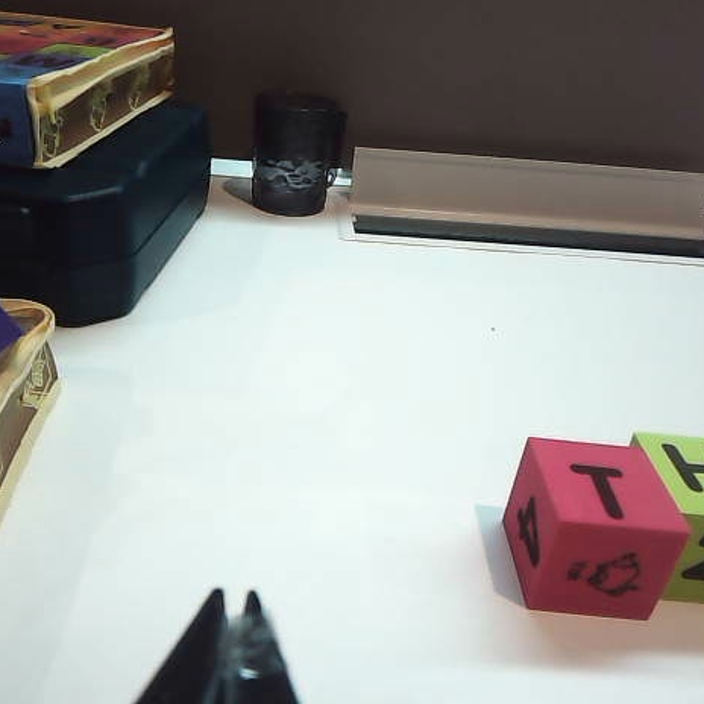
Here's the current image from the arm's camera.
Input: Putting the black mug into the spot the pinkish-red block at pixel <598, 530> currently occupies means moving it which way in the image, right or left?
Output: right
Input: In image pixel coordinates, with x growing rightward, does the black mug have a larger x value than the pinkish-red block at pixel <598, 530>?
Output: no
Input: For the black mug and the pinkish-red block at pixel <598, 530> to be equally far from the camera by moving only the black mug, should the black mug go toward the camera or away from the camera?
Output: toward the camera
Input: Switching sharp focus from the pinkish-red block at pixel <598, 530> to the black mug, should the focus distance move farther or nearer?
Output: farther
